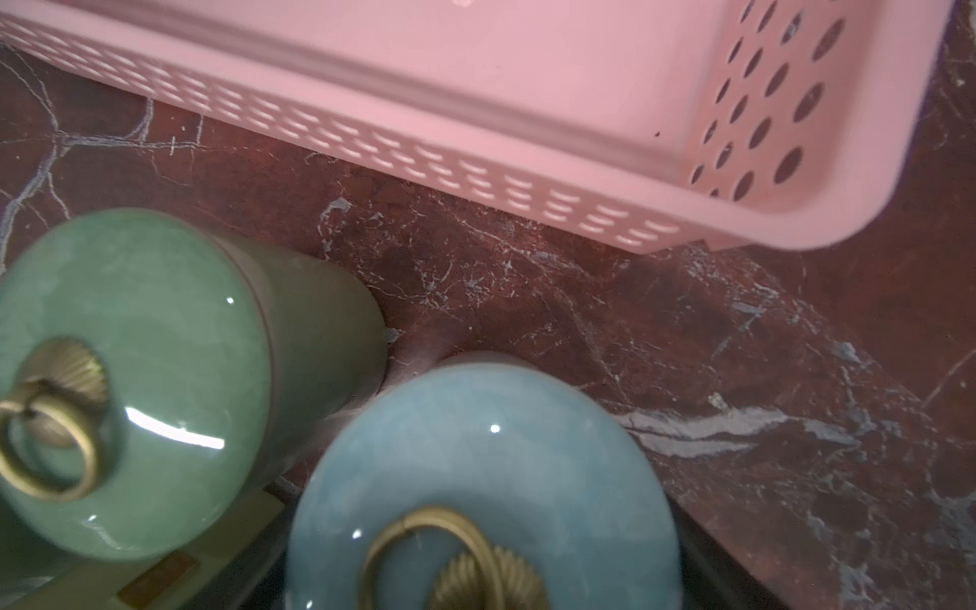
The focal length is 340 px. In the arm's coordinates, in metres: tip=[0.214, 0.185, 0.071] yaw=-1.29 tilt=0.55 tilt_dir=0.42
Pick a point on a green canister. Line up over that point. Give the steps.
Green canister: pixel (188, 344)
Going straight down, the gripper lands at: (481, 495)
Offset right in the picture ≈ -0.063 m
Offset up in the picture ≈ 0.039 m
Picture right, in the arm's axes = (cos(yaw), sin(yaw)) = (cos(-1.29), sin(-1.29)) = (0.277, -0.961)
Picture up, in the arm's axes = (-sin(yaw), cos(yaw)) = (0.961, 0.277)
Move = offset right × picture right + offset up × picture up = -0.063 × (0.277, -0.961) + 0.039 × (0.961, 0.277) = (0.020, 0.071) m
Goal = tip + move = (0.214, 0.185) + (0.020, 0.071) = (0.234, 0.256) m
Distance to move = √(0.020² + 0.071²) = 0.074 m
Already lined up (within 0.02 m)? 0.074 ≥ 0.02, so no
